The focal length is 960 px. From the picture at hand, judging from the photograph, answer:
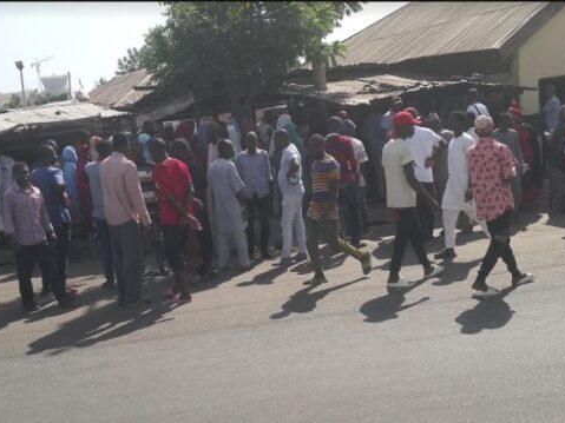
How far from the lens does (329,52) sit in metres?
16.3

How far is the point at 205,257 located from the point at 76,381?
388 cm

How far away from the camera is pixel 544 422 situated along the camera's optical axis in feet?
17.7

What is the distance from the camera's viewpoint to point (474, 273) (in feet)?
31.5

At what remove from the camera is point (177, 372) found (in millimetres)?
6888

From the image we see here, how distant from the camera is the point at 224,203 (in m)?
10.8

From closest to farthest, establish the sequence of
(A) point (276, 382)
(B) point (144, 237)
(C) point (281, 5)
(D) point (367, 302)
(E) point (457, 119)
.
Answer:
(A) point (276, 382) → (D) point (367, 302) → (E) point (457, 119) → (B) point (144, 237) → (C) point (281, 5)

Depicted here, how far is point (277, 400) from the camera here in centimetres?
607

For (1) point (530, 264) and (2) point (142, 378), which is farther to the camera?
(1) point (530, 264)

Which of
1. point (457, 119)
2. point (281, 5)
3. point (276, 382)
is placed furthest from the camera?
point (281, 5)

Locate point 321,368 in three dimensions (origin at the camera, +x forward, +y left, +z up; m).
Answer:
(6.72, -0.27, -1.09)

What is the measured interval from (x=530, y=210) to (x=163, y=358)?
8.00 metres

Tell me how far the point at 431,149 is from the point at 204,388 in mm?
5238

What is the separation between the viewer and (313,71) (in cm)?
1710

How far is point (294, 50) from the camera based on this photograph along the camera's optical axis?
15762 mm

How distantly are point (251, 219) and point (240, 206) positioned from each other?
0.75 m

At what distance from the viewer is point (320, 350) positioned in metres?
7.18

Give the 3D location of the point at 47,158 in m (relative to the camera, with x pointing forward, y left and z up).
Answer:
(10.09, 2.47, 0.56)

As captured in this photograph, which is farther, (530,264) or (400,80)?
(400,80)

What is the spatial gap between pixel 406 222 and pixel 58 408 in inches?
165

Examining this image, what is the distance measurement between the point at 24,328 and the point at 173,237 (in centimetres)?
165

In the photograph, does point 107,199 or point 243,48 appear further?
point 243,48

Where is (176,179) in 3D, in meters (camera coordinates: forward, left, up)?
(9.40, 1.04, 0.31)
